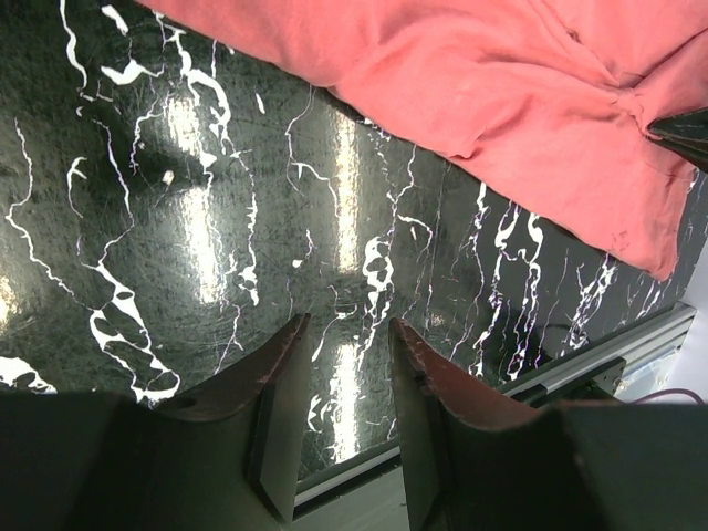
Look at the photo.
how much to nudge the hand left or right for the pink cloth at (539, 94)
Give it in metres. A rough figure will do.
It comes to 0.13 meters to the right.
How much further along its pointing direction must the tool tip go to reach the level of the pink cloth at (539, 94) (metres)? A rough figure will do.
0.20 meters ahead.
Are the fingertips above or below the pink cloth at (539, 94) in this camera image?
In the camera image, the fingertips are below the pink cloth at (539, 94).
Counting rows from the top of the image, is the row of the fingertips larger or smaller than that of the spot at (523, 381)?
The row number is smaller for the fingertips.
